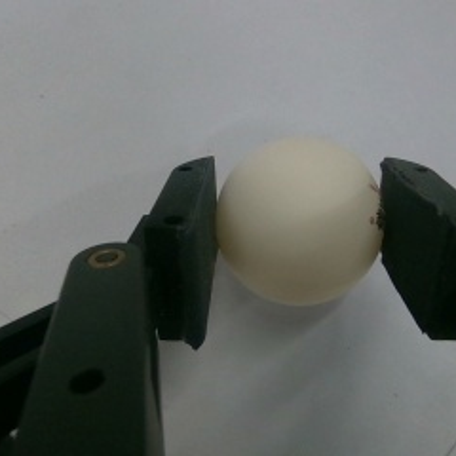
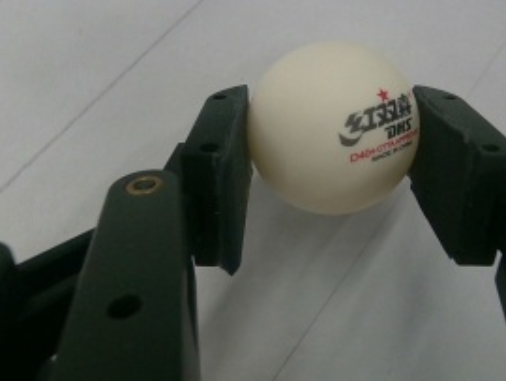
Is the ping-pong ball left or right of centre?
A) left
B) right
B)
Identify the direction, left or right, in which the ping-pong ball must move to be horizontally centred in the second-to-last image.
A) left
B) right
A)
